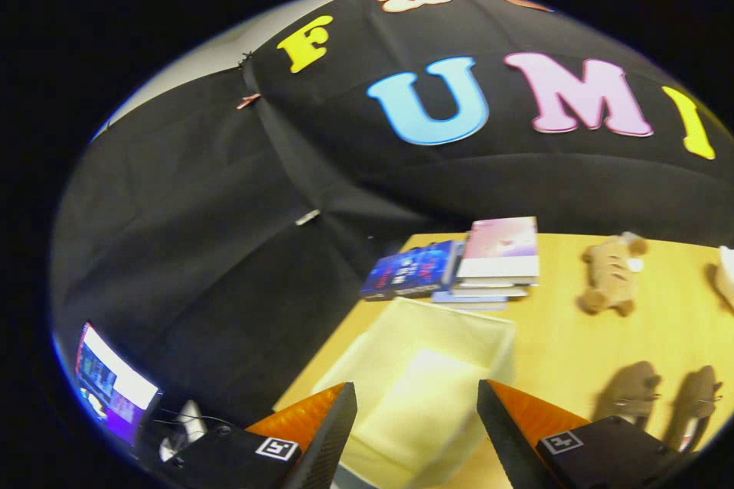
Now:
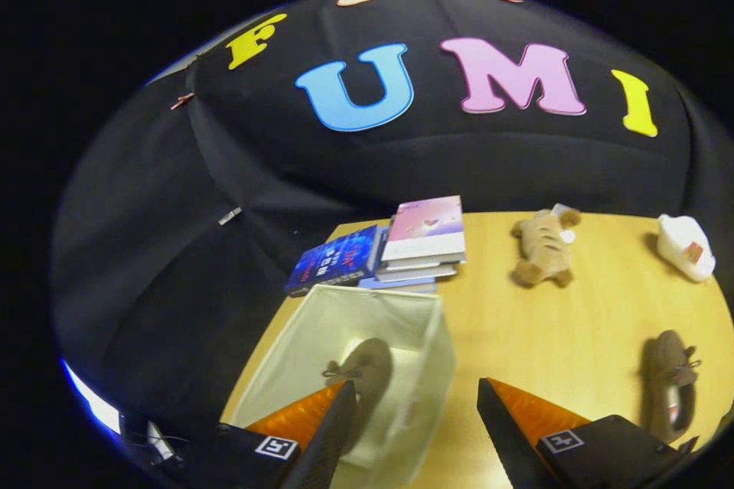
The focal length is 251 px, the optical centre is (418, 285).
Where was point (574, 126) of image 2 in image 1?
[640, 148]
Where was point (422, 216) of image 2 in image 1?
[497, 236]
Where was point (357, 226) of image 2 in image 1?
[433, 238]
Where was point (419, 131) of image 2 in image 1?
[495, 148]
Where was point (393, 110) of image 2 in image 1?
[468, 126]
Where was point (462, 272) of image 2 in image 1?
[532, 294]
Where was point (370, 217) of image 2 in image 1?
[444, 229]
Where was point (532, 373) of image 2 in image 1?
[581, 397]
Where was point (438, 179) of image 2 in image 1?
[512, 197]
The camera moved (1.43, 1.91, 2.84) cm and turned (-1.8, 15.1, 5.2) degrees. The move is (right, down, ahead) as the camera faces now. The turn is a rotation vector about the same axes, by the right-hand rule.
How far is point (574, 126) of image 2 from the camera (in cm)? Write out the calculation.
Match in image 1: (640, 148)
Lens distortion: too large to triangulate
Depth by eye: about 44.4 cm
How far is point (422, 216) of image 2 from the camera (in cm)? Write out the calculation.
Match in image 1: (497, 236)
Lens distortion: too large to triangulate
Depth by eye: about 56.6 cm
